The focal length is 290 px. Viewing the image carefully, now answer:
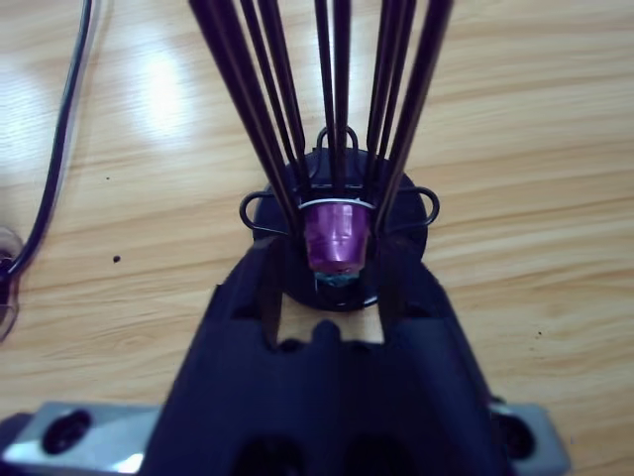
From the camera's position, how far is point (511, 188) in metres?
0.193

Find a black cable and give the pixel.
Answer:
(54, 149)

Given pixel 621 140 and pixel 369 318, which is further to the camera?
pixel 621 140

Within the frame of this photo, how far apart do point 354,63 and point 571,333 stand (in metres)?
0.237

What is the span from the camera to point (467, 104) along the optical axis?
21.4 centimetres

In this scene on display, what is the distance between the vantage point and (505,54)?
0.746 ft

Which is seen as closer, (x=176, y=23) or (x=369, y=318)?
(x=369, y=318)

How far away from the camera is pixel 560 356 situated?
0.163 metres

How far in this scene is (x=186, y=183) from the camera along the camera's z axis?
0.674 feet

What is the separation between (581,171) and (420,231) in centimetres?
12.4

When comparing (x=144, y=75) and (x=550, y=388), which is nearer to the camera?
(x=550, y=388)

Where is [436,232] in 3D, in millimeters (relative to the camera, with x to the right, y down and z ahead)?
(71, -12, 187)

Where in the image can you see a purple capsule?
[337, 235]

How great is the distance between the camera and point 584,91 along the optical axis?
0.214 m

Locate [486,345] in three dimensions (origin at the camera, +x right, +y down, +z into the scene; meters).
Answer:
(0.092, 0.053, 0.166)

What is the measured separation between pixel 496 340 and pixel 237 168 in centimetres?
19.8

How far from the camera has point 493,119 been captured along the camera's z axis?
0.210 metres

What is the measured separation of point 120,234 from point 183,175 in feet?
0.190

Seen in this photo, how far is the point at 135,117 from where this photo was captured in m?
0.225
